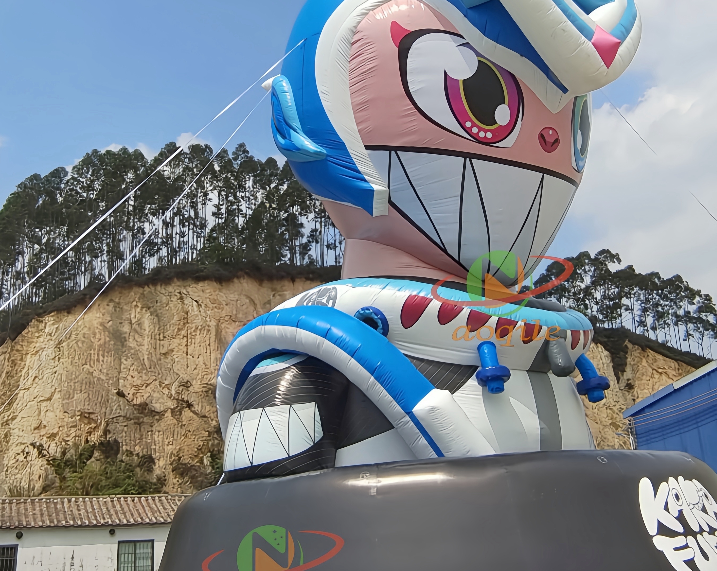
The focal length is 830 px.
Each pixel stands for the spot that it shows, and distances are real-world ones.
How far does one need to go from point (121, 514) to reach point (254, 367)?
1183 cm

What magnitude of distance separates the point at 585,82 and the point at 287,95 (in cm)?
296

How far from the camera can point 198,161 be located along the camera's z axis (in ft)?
123

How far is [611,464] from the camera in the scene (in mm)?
6494

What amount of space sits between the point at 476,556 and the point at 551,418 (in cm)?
185

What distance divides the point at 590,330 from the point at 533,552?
284 centimetres

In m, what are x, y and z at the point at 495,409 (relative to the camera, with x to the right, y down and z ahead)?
(1.19, 1.06, 7.11)

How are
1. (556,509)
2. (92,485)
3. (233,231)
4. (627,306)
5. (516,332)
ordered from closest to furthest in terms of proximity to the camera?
(556,509) → (516,332) → (92,485) → (233,231) → (627,306)

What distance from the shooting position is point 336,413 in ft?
24.0

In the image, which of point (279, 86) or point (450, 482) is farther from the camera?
point (279, 86)

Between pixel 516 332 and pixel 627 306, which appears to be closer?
pixel 516 332

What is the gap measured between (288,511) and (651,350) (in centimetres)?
3204

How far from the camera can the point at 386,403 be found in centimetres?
696

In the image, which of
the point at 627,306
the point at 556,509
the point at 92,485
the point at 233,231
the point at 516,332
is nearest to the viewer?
the point at 556,509

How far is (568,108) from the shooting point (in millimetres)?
8163

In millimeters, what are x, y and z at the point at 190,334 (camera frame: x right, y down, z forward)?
(-5800, 1659, 30423)

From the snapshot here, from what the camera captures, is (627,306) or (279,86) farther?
(627,306)

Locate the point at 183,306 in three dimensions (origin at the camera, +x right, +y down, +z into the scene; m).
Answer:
(-6.09, 0.66, 30.63)

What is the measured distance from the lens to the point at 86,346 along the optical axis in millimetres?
29203

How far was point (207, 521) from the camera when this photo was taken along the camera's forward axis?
7.05 m

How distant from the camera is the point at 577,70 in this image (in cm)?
764

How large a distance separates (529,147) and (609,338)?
29.5 meters

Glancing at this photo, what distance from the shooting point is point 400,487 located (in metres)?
6.28
